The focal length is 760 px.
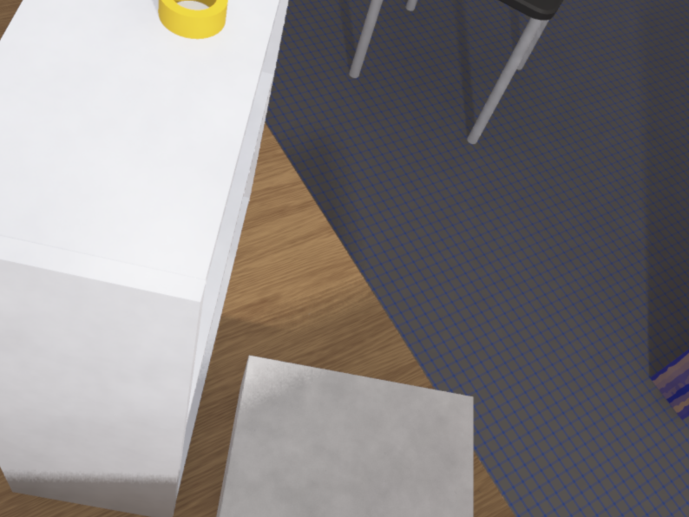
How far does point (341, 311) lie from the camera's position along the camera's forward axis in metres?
0.995

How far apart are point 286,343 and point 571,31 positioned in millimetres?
1929

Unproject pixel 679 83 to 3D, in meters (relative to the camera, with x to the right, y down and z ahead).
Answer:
(1.081, -0.564, 2.465)

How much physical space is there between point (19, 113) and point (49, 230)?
0.089 m

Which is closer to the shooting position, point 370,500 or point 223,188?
point 223,188

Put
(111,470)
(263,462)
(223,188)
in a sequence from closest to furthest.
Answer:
1. (223,188)
2. (111,470)
3. (263,462)

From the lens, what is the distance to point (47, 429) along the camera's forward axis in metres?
0.623

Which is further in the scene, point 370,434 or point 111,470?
point 370,434

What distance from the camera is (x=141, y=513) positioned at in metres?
0.803

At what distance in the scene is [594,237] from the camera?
2.022 meters

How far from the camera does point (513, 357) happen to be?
5.784 feet

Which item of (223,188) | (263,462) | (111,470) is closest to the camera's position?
(223,188)

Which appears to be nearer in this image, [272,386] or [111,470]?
[111,470]

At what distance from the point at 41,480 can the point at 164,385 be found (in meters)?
0.309

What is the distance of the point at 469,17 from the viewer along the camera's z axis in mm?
2410

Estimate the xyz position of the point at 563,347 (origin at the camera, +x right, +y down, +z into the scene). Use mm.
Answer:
(519, 211, 1809)

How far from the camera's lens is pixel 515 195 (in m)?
2.040

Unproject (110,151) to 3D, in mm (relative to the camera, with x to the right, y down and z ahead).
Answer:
(-142, -65, 464)

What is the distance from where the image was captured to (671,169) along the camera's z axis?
223.3 cm

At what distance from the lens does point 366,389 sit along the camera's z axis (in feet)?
2.786

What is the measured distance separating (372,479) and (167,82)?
18.68 inches

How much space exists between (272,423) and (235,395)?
0.365 feet

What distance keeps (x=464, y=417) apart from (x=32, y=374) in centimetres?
48.8
